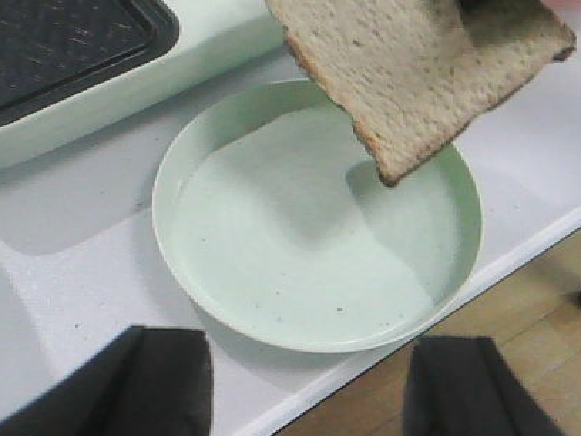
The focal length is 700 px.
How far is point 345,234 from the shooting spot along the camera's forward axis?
400 millimetres

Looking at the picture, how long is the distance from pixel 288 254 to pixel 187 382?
0.290m

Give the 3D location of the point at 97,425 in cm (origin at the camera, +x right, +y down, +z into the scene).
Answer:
(-2.4, 2.6, 8.8)

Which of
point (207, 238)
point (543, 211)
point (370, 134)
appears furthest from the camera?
point (543, 211)

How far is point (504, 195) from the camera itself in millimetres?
430

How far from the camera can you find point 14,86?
1.253ft

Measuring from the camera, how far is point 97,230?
1.312 feet

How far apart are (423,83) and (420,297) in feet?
0.393

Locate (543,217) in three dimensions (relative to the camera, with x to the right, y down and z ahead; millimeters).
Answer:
(154, 0, 422)

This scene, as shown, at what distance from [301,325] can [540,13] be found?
0.190 metres

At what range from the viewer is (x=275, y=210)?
0.407 m

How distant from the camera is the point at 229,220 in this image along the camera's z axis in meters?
0.401

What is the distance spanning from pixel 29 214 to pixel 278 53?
7.74 inches

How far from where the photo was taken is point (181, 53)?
40.0 centimetres

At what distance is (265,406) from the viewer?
346mm

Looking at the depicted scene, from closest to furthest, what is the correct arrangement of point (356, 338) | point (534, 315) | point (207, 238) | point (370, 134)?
point (370, 134) < point (356, 338) < point (207, 238) < point (534, 315)

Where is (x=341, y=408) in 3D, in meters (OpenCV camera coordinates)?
(0.084, 0.314, 1.152)

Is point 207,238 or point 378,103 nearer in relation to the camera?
point 378,103

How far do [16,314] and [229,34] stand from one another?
0.196m

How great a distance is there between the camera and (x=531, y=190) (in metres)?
0.433

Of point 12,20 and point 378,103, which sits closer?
point 378,103

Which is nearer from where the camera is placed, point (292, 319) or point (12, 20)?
point (292, 319)

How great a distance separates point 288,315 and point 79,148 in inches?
6.68
